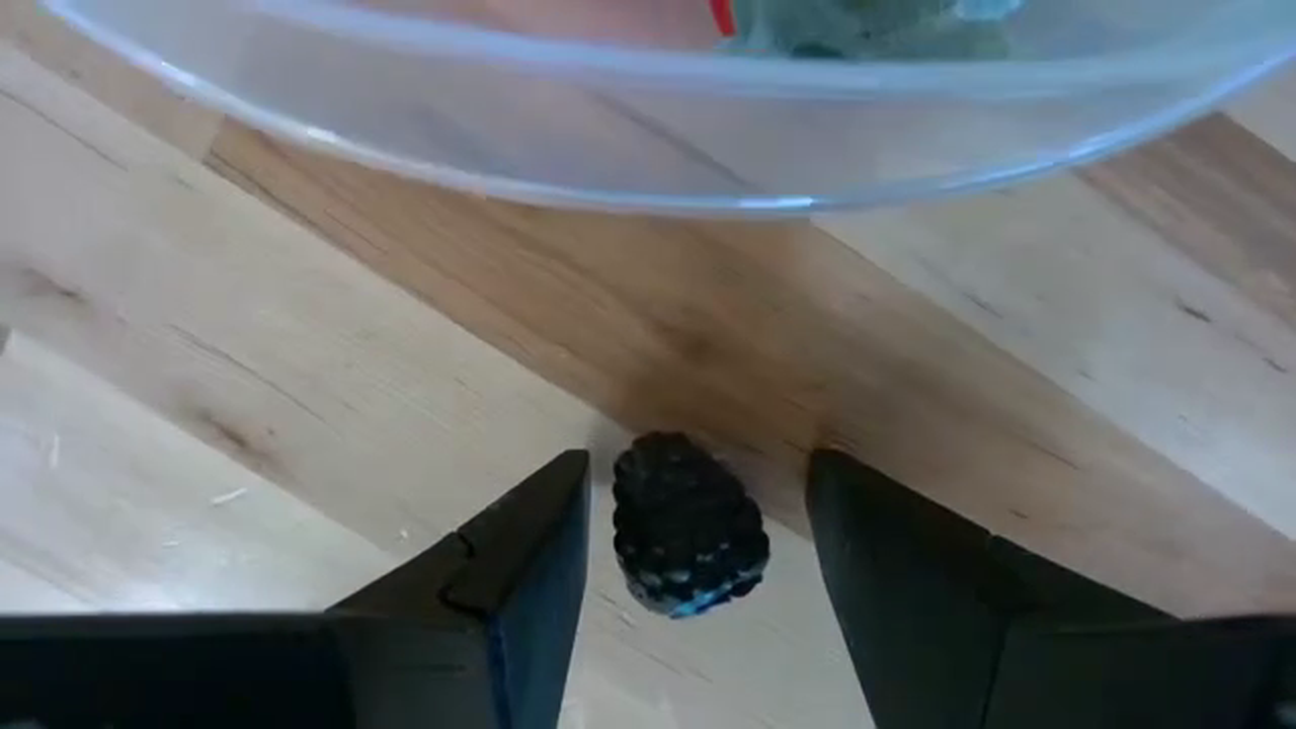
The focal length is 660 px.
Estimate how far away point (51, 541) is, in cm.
12.8
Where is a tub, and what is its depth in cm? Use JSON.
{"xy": [608, 142], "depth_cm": 10.2}
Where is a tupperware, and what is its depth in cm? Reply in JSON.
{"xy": [667, 142], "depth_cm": 10.1}
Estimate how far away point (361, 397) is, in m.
0.116
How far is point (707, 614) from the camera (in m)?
0.119
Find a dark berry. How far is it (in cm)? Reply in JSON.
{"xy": [687, 525], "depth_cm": 9.1}
